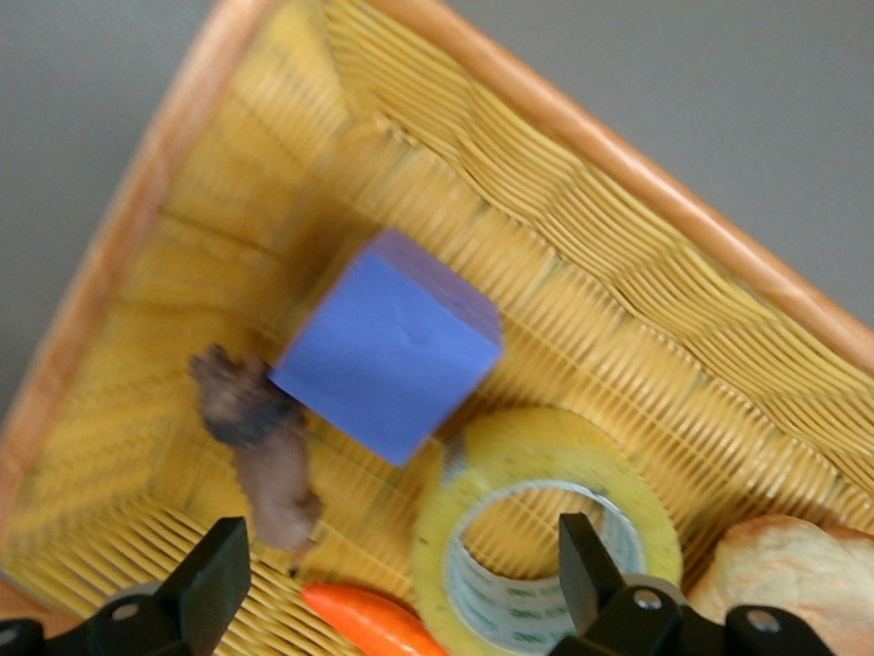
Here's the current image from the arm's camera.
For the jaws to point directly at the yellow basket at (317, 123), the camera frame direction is up.
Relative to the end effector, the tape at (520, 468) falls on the right.
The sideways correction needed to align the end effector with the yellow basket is 37 mm left.
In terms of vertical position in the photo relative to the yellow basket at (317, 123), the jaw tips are further down.
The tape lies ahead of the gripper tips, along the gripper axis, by 47 mm.
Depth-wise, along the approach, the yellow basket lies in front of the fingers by 61 mm.
